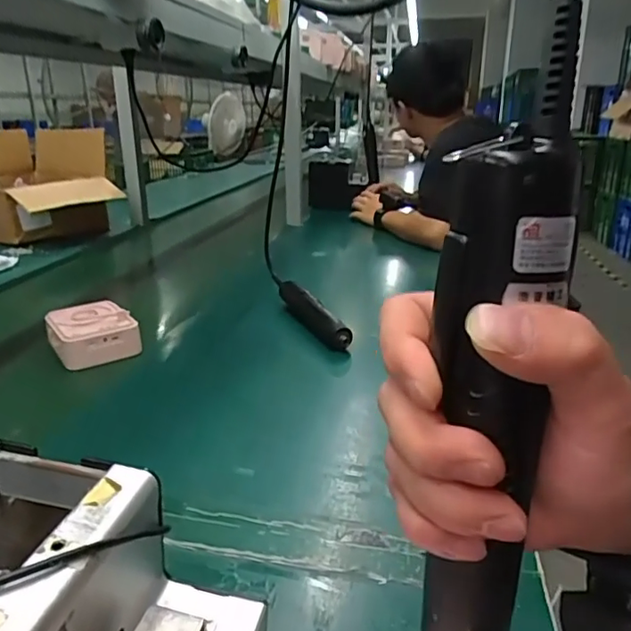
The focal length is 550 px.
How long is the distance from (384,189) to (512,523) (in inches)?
55.33

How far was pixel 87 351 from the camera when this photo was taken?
0.706m

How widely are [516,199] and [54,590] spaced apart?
4.590 ft

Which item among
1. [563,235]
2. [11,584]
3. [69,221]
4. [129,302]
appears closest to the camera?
[563,235]

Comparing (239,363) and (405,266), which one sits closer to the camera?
(239,363)

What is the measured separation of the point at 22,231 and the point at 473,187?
1056 mm

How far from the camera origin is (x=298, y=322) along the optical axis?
814 millimetres

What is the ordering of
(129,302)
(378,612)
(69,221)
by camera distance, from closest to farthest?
(378,612) → (129,302) → (69,221)

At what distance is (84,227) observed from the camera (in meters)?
1.411

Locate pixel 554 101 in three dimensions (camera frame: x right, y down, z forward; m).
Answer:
(0.072, -0.064, 0.167)

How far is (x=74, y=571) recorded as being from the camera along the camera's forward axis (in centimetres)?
20.7

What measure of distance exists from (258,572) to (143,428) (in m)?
0.444

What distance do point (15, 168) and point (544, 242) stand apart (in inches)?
69.60

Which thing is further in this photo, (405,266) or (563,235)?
(405,266)

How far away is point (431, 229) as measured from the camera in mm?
1247

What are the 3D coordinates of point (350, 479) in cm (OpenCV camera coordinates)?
(3.1, 14.5, 48.9)

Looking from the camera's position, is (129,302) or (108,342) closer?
(108,342)

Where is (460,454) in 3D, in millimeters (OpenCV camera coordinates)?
(46, 45, 178)

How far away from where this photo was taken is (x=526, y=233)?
6.38 inches

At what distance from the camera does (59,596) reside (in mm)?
197

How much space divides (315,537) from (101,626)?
0.200m

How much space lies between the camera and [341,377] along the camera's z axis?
738 mm

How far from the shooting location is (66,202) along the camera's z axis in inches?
49.43
